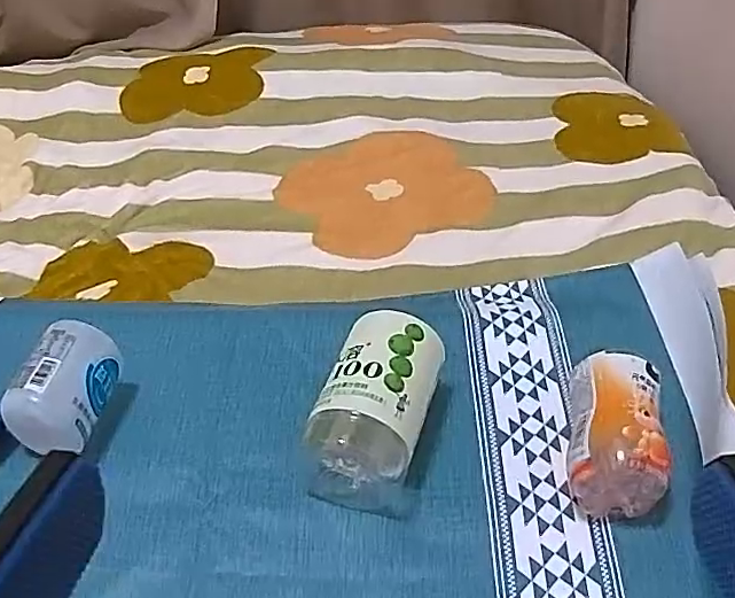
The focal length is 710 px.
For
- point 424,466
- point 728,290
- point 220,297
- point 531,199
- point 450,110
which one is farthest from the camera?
point 450,110

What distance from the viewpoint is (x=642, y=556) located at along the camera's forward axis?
36.4 centimetres

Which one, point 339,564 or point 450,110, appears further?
point 450,110

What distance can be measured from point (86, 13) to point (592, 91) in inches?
42.33

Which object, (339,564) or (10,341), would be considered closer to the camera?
(339,564)

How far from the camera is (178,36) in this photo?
131.8 cm

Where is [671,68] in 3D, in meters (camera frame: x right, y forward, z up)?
(0.605, 1.261, 0.455)

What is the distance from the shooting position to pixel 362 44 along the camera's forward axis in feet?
4.168

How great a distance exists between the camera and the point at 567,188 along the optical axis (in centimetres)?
92.7

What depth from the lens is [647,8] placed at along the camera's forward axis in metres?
1.321

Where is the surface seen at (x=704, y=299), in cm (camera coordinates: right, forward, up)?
(23.8, 46.1, -0.2)

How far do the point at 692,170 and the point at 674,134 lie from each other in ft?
0.436

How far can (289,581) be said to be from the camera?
1.201 ft

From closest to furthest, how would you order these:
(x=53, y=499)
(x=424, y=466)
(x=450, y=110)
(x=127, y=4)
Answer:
(x=53, y=499)
(x=424, y=466)
(x=450, y=110)
(x=127, y=4)

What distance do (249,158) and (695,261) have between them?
0.685 metres

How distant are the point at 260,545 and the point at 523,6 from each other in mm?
1445

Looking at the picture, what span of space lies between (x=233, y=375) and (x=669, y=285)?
0.331 metres

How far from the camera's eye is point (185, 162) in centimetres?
101.8

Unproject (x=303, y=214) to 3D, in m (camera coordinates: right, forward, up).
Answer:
(-0.085, 0.921, 0.111)

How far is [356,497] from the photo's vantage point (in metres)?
0.401

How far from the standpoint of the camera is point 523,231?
872 mm

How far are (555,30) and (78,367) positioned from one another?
1.418 meters

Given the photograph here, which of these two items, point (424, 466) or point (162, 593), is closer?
point (162, 593)
